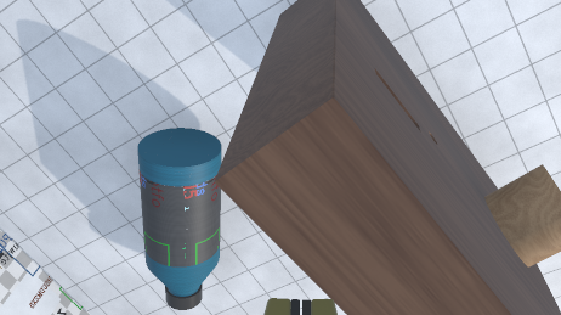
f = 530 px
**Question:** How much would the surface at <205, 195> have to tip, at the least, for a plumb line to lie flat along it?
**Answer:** 39 deg

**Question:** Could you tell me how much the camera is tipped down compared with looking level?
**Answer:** 61 deg

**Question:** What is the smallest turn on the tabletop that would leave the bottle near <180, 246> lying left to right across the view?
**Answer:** 86 deg

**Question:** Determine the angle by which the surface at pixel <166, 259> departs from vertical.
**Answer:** 81 deg

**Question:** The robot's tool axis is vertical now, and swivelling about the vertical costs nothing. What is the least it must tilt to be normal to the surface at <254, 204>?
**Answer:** 0 deg

